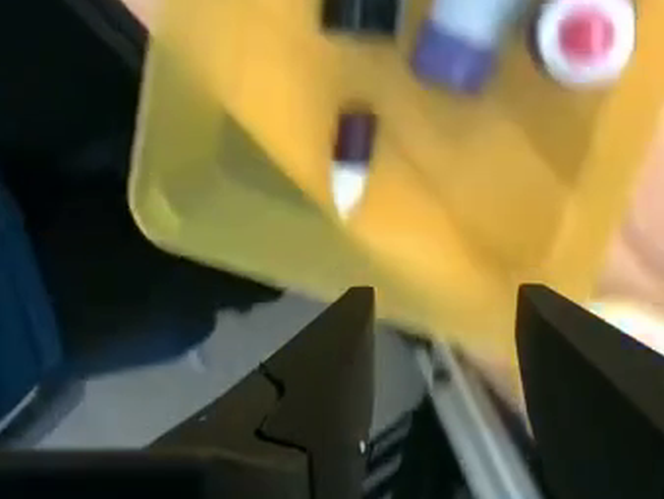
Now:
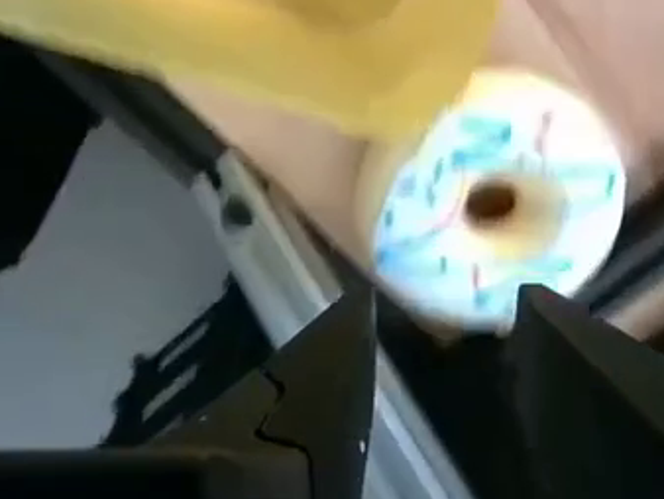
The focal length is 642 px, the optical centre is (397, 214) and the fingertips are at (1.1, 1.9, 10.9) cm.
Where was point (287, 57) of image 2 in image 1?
[481, 291]
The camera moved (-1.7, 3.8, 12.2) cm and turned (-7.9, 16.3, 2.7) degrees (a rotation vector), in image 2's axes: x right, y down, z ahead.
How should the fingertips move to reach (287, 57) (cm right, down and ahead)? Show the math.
In image 1: (481, 291)
Lens distortion: small
With the camera's turn undone = (481, 291) rotated by (7.9, -16.3, -2.7) degrees = (298, 202)
Parallax in y = 202 − 57 = 145 px
Pixels from centre = 202 − 214 = -12 px
Depth = (focal length × move down − pixels from centre × move ahead) / parallax = (642 × 3.8 − (-12) × 12.2) / 145 = (2439.6 − (-146.4)) / 145 = 2586 / 145 = 17.8 cm
Right of the camera = (x − centre x) × depth / focal length = (287 − 397) × 17.8 / 642 = -3.0 cm
Down from the camera = (y − centre y) × depth / focal length = (57 − 214) × 17.8 / 642 = -4.4 cm
From the fingertips = (right, down, depth) − fingertips = (-3.0, -4.4, 17.8) − (1.1, 1.9, 10.9) = (-4.1, -6.3, 6.9) cm
Between the fingers? no
